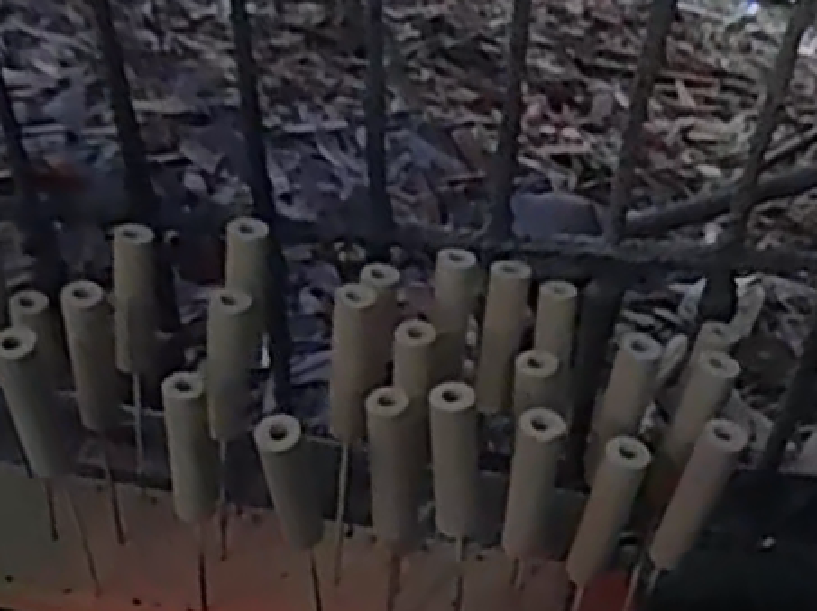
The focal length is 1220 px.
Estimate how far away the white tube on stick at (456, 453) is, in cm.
55.5
